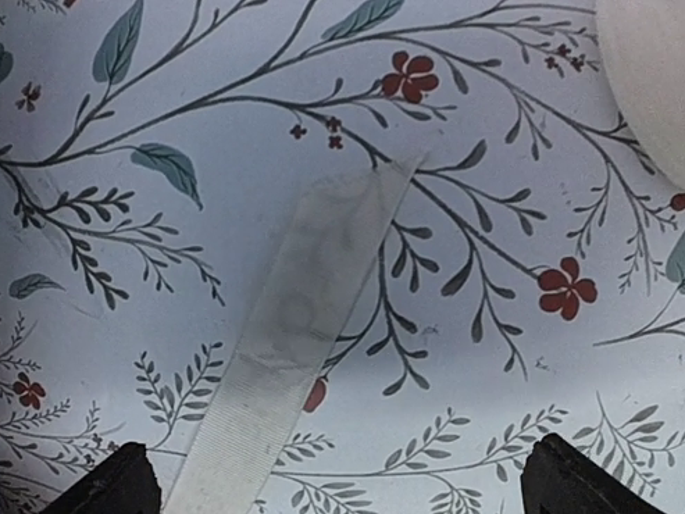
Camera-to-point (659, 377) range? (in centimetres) 12.8cm.
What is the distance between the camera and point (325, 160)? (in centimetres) 12.7cm.
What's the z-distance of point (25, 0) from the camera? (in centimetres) 12.7cm.
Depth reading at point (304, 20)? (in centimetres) 12.4cm.
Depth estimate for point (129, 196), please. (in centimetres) 13.0cm.
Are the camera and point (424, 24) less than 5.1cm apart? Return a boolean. False
